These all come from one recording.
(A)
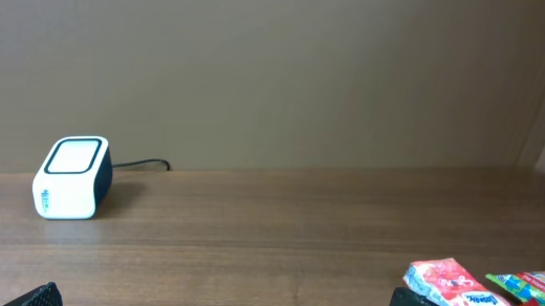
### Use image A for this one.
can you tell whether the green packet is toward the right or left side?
Right.

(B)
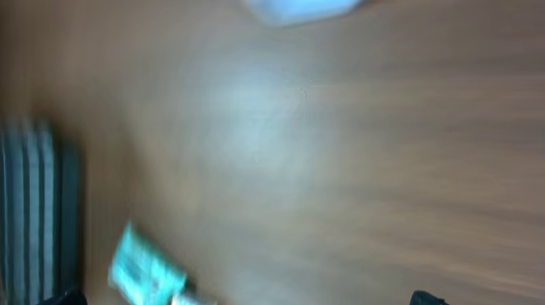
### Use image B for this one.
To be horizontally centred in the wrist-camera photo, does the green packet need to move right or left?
Right.

